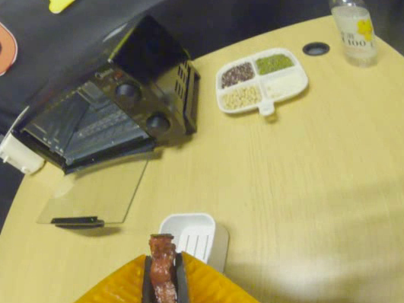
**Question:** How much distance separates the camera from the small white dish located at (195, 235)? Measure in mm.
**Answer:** about 265 millimetres

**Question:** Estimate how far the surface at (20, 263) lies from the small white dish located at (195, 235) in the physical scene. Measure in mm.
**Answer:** about 500 millimetres

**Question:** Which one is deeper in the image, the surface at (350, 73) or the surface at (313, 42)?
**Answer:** the surface at (313, 42)

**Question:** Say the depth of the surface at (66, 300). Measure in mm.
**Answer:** about 287 millimetres

